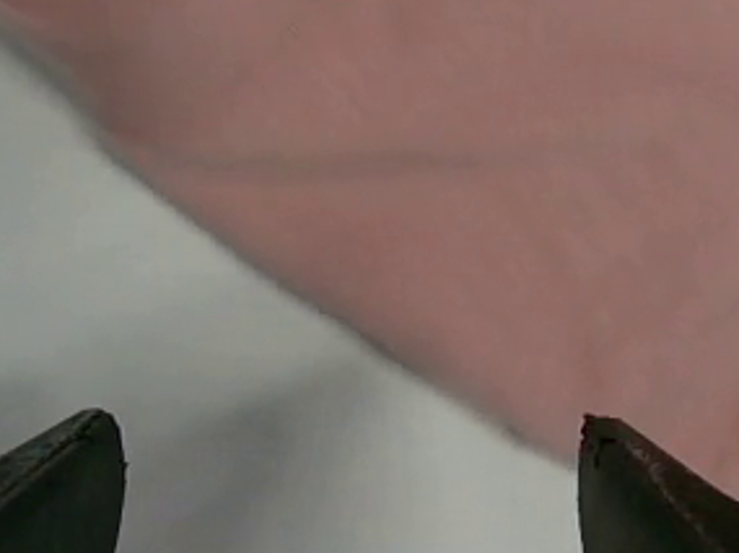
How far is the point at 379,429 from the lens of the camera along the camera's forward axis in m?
0.230

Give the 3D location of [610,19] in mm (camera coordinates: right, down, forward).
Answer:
(52, -55, 221)

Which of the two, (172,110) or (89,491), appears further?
(172,110)

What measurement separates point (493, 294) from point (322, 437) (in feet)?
0.163

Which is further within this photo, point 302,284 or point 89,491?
point 302,284

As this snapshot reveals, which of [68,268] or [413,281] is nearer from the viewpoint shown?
[68,268]

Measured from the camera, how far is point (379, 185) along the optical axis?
8.29 inches

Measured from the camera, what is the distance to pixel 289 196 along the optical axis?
0.670 ft

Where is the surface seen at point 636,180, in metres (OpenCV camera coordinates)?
(0.061, -0.022, 0.234)

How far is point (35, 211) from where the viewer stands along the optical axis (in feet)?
0.616

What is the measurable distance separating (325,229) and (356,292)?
0.052ft

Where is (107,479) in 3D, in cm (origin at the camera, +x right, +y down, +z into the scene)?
(-3.7, 2.8, 14.2)

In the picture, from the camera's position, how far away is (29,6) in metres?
0.177

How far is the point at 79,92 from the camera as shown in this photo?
0.606 feet

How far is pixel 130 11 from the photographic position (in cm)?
18.2

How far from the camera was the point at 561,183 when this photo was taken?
0.743ft

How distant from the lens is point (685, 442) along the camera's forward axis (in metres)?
0.262

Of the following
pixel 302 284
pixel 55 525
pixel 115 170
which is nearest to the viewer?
pixel 55 525

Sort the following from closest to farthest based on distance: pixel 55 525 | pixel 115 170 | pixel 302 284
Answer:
pixel 55 525
pixel 115 170
pixel 302 284

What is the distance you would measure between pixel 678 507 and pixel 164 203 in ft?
0.405

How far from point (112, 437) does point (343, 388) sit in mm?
83

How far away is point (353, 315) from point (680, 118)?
89 mm

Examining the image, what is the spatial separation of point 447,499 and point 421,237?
2.65 inches
